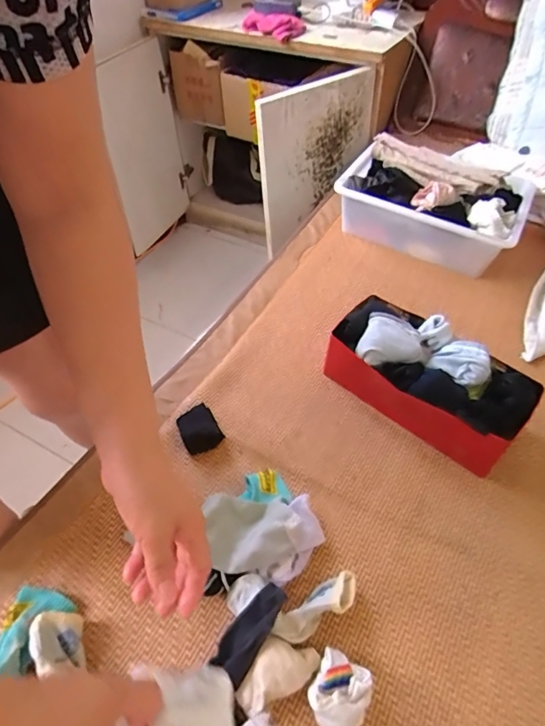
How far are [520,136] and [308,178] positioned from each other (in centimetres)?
50.1

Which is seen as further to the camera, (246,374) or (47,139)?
(246,374)

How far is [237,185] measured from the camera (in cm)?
161.6

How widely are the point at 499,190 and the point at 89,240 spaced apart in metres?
0.843

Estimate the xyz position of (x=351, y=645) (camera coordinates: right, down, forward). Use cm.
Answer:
(8.6, 30.6, 48.6)

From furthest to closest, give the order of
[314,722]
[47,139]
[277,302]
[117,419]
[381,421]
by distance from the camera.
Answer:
[277,302] → [381,421] → [314,722] → [117,419] → [47,139]

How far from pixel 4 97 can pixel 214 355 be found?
0.487 metres

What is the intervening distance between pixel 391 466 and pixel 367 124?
0.970 metres

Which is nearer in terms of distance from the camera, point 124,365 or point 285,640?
point 124,365

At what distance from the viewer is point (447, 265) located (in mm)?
854

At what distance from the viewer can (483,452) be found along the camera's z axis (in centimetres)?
57.5

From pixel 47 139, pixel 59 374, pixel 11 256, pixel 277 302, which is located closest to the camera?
pixel 47 139

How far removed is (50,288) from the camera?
35.7 centimetres

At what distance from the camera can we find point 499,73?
43.61 inches

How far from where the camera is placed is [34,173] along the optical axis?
1.035 feet

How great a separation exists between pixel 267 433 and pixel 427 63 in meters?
1.128

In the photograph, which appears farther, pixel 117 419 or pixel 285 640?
pixel 285 640

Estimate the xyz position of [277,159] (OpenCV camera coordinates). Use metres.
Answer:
(0.013, -0.509, 1.097)

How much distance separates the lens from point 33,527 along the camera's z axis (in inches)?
21.31

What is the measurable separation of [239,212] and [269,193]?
0.529 m

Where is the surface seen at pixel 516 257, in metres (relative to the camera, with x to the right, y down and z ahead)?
(0.509, -0.220, 0.916)

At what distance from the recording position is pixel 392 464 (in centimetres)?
62.1

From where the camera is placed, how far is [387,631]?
1.617 ft
